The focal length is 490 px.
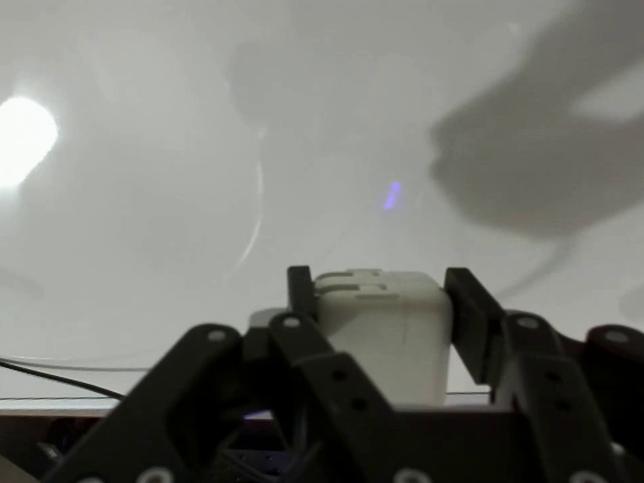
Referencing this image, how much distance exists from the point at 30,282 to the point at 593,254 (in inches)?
10.56

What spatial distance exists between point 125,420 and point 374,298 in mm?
80

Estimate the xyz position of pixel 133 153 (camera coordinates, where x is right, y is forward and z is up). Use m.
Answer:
(-0.075, 0.191, 0.035)

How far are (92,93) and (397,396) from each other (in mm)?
149

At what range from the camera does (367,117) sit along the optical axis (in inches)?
6.74

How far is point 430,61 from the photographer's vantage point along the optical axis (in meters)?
0.156

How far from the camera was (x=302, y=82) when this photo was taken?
165mm

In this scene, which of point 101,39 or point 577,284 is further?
point 577,284

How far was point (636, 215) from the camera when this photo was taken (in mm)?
189

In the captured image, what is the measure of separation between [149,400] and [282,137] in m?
0.112

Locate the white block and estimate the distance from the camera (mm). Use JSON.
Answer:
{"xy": [390, 339], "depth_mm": 150}

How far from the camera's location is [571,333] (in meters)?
0.236

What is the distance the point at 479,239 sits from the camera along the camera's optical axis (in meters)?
0.203

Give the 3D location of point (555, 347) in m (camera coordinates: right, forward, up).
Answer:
(0.054, 0.117, -0.025)

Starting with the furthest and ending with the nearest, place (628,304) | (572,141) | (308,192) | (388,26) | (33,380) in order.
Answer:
(33,380) > (628,304) > (308,192) > (572,141) > (388,26)

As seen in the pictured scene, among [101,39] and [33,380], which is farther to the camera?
[33,380]

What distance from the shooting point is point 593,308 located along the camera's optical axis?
0.224 metres

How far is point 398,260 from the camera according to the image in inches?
8.50
